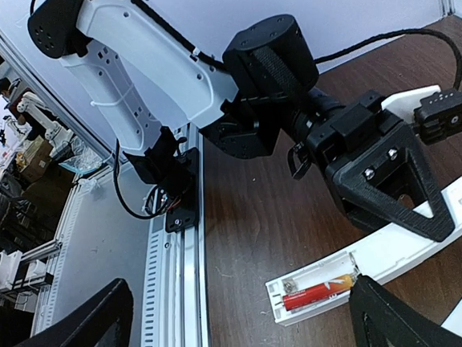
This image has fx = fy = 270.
Question: Suppose each object is pasted where the other one was. Is the red-orange battery @ (318, 291) now to the right or left of the remote control @ (394, 255)?
Answer: right

Question: A person stands in front of the camera, facing it. Which of their hands, right or left, is nearer to the red-orange battery @ (318, 291)?
Answer: left

